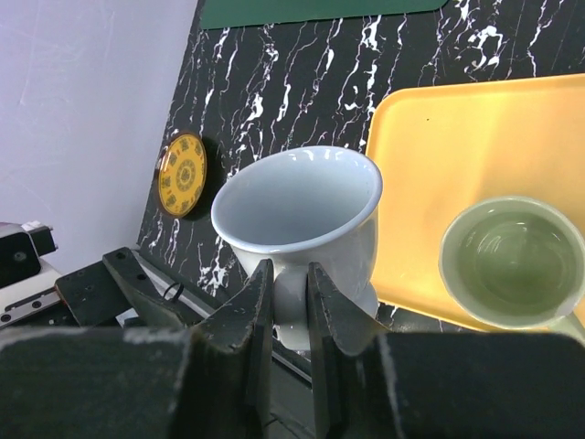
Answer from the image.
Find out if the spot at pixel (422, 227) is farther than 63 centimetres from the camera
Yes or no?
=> no
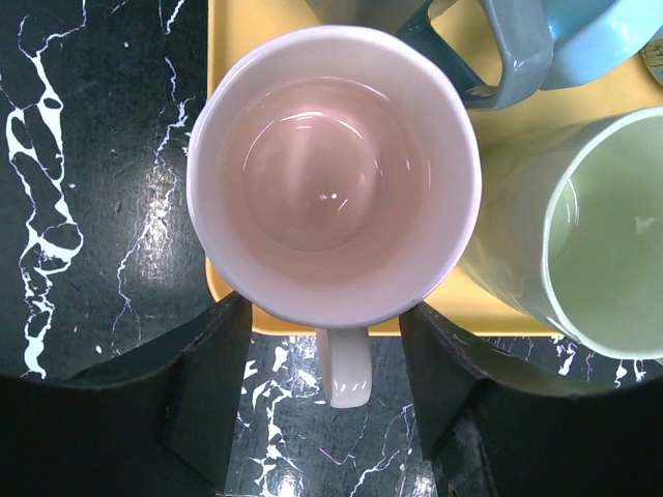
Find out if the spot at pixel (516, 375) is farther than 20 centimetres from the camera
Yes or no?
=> no
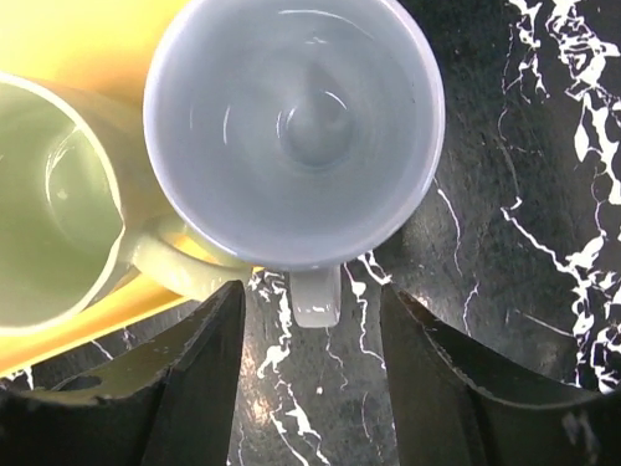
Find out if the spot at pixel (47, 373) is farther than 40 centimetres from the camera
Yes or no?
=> no
